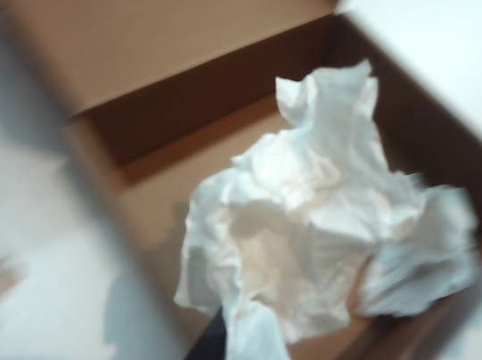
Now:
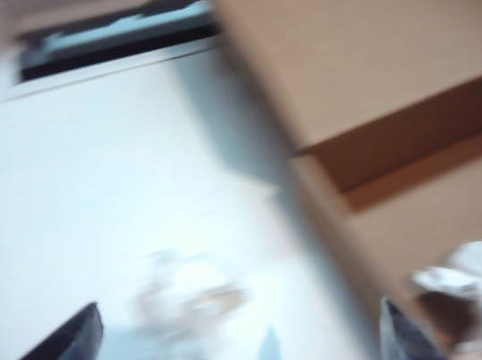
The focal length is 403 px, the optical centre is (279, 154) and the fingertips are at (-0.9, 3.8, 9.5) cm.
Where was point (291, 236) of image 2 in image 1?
[79, 206]
